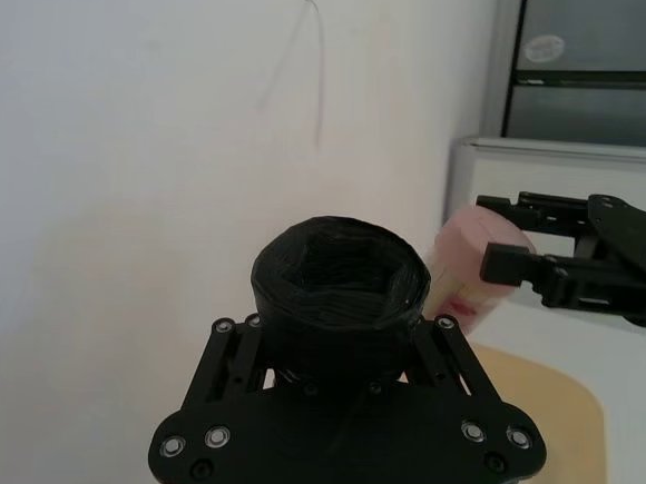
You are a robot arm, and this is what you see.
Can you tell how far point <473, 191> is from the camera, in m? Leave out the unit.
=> 0.739
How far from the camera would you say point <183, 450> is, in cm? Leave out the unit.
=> 10.2
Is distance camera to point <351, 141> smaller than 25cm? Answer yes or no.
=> No.
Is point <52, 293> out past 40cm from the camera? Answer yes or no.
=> No.
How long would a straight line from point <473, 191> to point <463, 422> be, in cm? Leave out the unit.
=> 67.8
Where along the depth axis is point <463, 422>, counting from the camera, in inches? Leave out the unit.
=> 4.3
